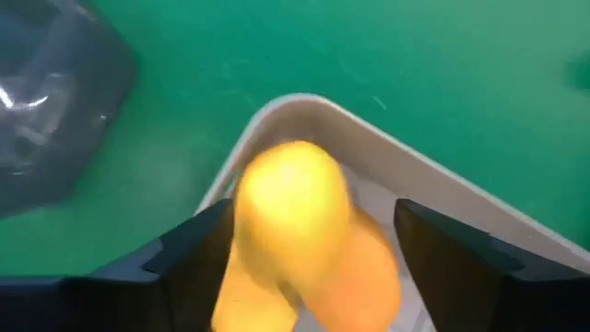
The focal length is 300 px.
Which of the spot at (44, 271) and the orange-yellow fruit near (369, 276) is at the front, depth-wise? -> the orange-yellow fruit near (369, 276)
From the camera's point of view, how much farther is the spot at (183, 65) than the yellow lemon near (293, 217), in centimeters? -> 9.5 centimetres
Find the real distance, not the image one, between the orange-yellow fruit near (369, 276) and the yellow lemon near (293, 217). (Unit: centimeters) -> 7.8 centimetres
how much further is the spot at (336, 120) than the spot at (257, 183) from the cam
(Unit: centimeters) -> 2.1 centimetres
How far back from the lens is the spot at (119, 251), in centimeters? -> 19.7 centimetres
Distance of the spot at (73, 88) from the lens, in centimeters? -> 14.1 centimetres
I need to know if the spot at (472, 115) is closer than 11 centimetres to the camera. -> no
